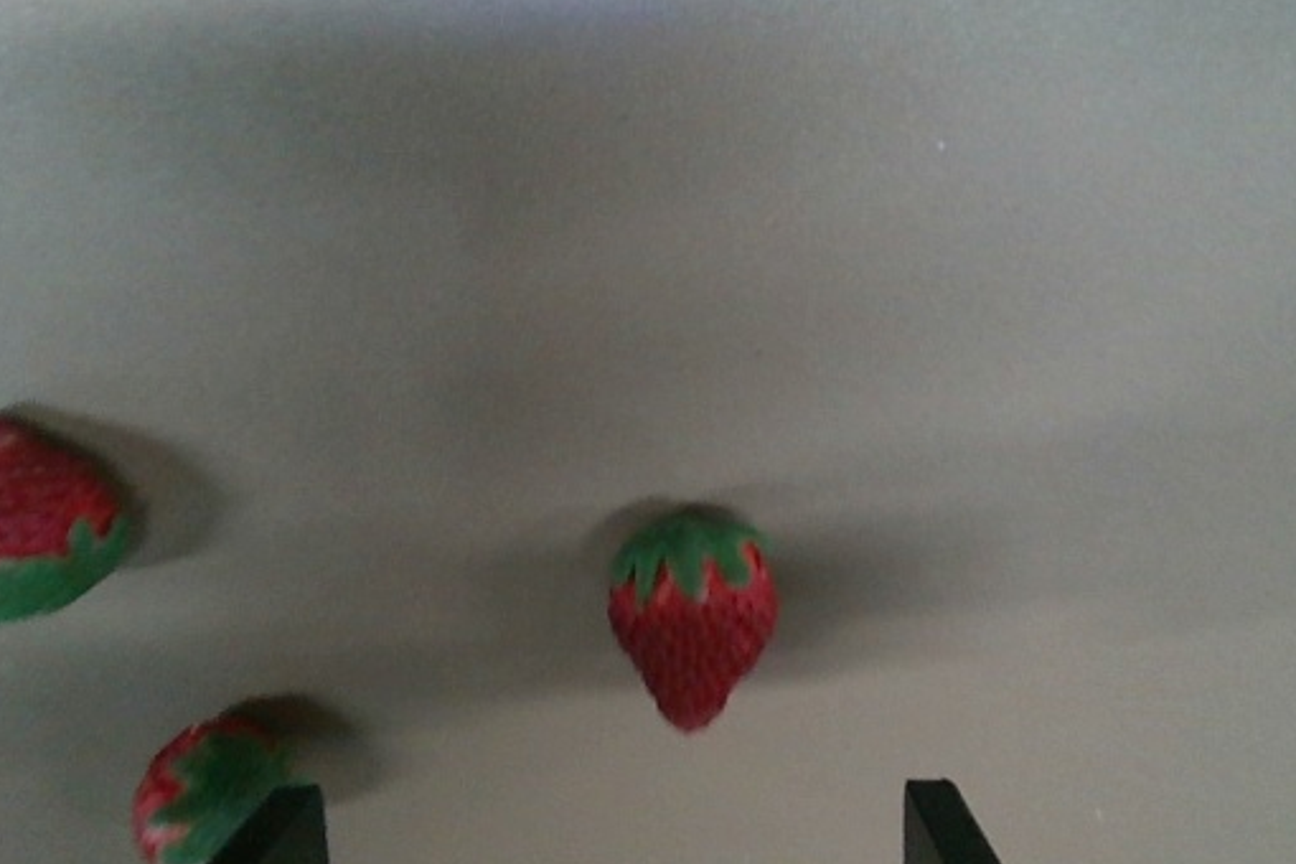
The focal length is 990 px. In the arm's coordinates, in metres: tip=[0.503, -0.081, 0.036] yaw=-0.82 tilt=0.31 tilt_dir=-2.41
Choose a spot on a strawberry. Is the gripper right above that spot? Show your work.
Strawberry: at (695, 595)
Where the gripper would land: (629, 640)
Gap right in the picture ~ 0.014 m
Gap up in the picture ~ 0.024 m
Picture right, in the arm's axes = (cos(yaw), sin(yaw)) = (cos(-0.82), sin(-0.82)) = (0.682, -0.731)
Picture up, in the arm's axes = (-sin(yaw), cos(yaw)) = (0.731, 0.682)
Move = gap right * picture right + gap up * picture up = 0.014 * (0.682, -0.731) + 0.024 * (0.731, 0.682) = (0.027, 0.006) m
Target = tip + move = (0.503, -0.081) + (0.027, 0.006) = (0.530, -0.075) m
Length of the move = sqrt(0.027**2 + 0.006**2) = 0.028 m
Lined up (within 0.02 m)? 0.028 >= 0.02, so no
